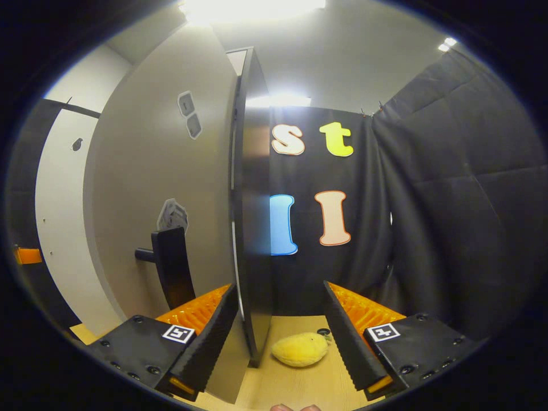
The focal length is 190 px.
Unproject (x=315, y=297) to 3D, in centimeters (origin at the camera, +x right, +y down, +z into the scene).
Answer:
(21.7, 54.7, 82.1)

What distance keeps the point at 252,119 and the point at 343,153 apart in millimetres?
769

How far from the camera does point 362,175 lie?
37.67 inches

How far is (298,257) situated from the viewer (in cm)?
83.4

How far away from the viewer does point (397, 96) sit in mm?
644

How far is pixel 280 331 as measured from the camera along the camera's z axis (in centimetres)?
60.7

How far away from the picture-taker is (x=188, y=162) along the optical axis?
172 mm

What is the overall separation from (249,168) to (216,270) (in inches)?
8.59

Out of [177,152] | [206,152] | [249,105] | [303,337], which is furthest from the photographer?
[303,337]

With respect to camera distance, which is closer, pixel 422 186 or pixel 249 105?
pixel 249 105

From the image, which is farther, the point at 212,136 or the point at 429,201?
the point at 429,201

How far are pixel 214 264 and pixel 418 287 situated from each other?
0.873m

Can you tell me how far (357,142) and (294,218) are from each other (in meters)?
0.678

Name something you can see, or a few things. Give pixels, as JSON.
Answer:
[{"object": "yellow plush toy", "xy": [301, 349]}, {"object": "table", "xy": [306, 382]}]

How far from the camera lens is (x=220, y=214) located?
0.253 metres

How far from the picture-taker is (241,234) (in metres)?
0.299

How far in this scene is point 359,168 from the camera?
37.76 inches

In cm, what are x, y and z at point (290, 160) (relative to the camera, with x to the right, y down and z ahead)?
(8.2, -25.8, 89.4)
